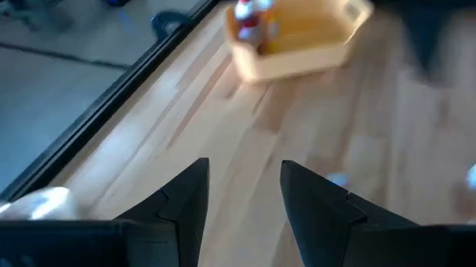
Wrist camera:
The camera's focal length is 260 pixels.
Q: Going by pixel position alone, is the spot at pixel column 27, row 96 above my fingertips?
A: yes
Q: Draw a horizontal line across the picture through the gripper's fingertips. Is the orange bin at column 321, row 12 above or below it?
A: above
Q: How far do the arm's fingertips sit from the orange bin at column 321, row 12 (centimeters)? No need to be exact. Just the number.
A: 43
